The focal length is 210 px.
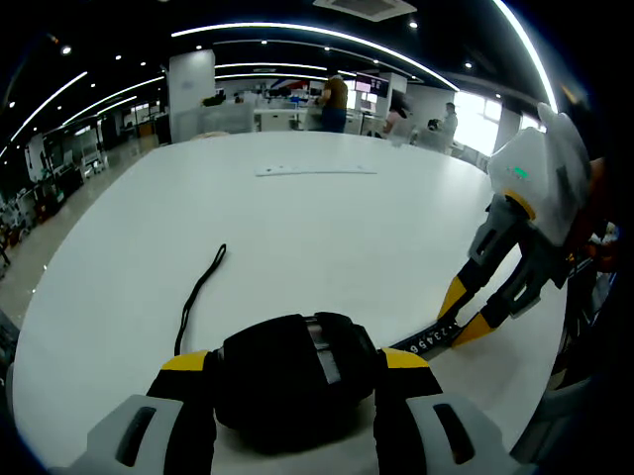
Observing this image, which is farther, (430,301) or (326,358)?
(430,301)

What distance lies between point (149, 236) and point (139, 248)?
1.12 inches

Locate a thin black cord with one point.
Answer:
(199, 285)

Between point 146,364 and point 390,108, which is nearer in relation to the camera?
point 146,364

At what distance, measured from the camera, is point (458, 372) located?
0.424 feet

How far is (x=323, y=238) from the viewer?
26.0 centimetres

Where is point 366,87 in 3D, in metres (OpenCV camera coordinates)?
(1.072, -2.861, 2.729)

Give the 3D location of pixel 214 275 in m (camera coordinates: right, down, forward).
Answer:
(-0.092, 0.025, 0.201)

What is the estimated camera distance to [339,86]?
203.8cm

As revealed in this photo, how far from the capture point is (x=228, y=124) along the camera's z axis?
2.968 ft

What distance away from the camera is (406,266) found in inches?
9.18

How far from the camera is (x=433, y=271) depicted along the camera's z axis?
0.752 ft

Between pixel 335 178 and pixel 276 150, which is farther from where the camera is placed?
pixel 276 150

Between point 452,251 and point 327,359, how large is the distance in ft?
0.97

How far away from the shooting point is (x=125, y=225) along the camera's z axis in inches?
10.15

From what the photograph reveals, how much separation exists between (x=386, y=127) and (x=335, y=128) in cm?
73.2

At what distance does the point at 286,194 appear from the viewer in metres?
0.35

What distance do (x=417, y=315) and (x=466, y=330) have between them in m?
0.06
